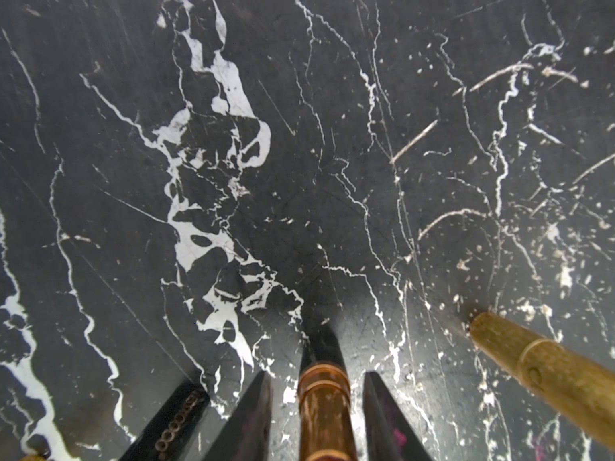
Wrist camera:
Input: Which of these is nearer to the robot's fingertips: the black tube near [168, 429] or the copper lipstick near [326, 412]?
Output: copper lipstick
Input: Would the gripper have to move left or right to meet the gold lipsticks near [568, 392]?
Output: right
